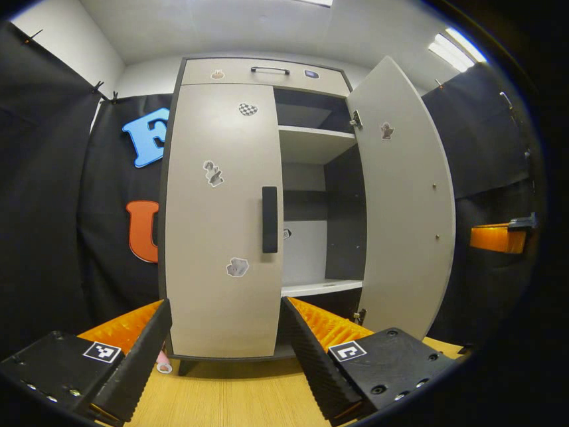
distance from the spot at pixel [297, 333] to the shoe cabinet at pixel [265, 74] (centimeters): 65
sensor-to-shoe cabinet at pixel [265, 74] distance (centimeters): 48
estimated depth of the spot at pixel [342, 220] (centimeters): 69
